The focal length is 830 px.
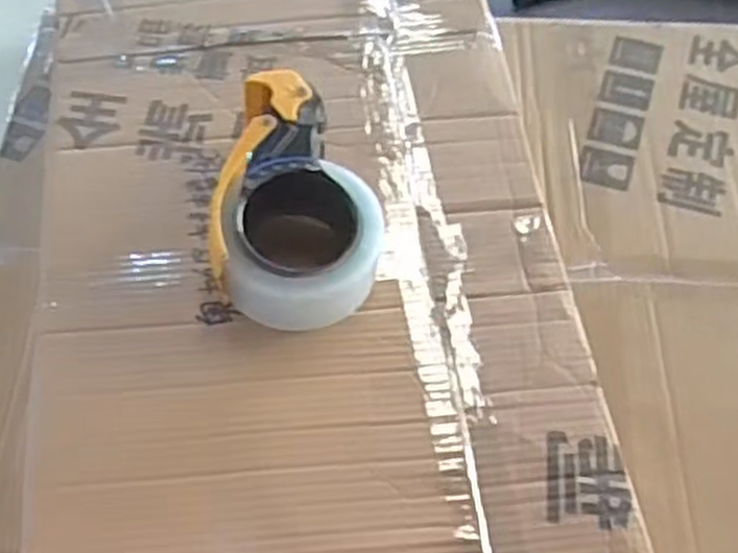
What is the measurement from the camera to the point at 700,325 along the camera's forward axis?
659 mm

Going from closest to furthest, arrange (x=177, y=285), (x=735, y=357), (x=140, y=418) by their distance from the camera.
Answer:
(x=140, y=418) → (x=177, y=285) → (x=735, y=357)

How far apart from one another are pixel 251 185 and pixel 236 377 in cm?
12.9

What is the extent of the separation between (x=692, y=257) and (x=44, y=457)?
0.521 m

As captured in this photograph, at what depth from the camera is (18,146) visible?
723 millimetres

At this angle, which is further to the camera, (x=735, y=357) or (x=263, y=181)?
(x=735, y=357)

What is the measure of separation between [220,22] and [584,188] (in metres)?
0.343

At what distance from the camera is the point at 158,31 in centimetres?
72.1

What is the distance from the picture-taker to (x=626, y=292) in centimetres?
68.0

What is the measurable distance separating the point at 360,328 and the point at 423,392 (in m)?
0.061

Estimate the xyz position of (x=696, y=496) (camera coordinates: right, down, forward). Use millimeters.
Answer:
(218, 149, 578)

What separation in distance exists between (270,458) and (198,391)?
67 mm

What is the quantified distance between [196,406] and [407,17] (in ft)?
1.334

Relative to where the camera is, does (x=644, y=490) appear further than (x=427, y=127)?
No

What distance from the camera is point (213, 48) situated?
0.709 metres

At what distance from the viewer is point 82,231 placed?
58.3 cm

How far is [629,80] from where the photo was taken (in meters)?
0.815

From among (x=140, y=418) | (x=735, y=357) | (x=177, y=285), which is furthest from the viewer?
(x=735, y=357)

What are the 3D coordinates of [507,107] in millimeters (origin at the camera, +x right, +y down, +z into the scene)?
(107, -131, 696)

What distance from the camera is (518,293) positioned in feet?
1.938

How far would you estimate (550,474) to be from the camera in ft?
1.692

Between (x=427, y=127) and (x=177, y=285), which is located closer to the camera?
(x=177, y=285)

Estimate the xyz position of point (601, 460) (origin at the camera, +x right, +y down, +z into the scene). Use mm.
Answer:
(142, 115, 525)
